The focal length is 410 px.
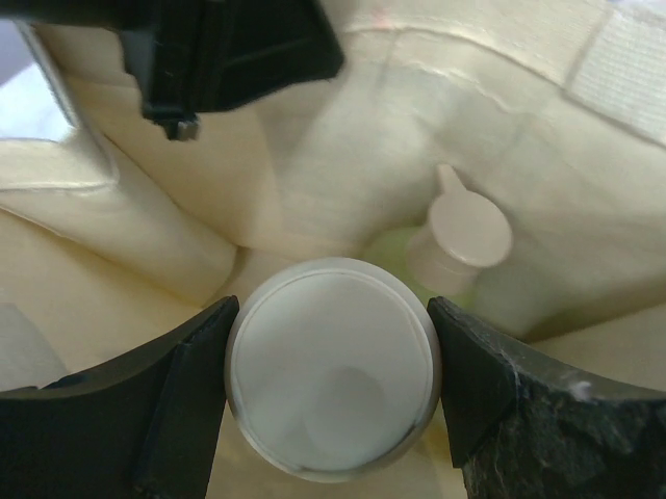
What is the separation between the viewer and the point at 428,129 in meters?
0.22

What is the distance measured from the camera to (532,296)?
0.861ft

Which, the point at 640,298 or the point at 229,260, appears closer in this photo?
the point at 640,298

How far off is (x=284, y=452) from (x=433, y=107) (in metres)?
0.17

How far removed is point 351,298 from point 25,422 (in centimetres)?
8.7

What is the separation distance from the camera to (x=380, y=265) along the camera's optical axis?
0.27 meters

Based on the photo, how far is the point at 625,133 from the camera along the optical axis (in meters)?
0.15

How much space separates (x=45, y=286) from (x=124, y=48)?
0.11 meters

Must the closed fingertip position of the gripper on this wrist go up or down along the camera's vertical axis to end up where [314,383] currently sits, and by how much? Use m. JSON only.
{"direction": "down", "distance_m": 0.020}

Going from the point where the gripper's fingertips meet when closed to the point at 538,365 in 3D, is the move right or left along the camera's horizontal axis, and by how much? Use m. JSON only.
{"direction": "right", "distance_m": 0.042}

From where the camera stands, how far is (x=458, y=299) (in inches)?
10.06

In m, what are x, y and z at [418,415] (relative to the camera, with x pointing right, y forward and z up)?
(0.023, 0.115, -0.046)

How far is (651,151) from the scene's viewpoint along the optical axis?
0.492 ft

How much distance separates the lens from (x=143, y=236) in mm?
216

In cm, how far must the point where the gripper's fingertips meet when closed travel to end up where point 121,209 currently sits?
11.1

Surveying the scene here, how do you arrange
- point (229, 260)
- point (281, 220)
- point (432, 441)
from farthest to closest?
point (229, 260) > point (281, 220) > point (432, 441)

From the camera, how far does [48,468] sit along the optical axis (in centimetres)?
5.7

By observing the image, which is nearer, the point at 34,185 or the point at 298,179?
the point at 34,185

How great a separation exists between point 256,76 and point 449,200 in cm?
11.8

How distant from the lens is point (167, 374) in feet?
0.29

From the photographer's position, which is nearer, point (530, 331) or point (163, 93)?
point (163, 93)

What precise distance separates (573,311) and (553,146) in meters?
0.12

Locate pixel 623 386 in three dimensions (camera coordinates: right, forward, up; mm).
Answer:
(49, 69, -23)

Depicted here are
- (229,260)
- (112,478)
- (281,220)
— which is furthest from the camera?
(229,260)

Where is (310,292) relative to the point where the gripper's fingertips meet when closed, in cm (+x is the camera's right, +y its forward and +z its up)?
(-0.7, -2.3, 0.7)

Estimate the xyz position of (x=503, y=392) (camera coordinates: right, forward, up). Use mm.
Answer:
(35, 84, -29)

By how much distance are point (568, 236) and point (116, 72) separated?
0.23 metres
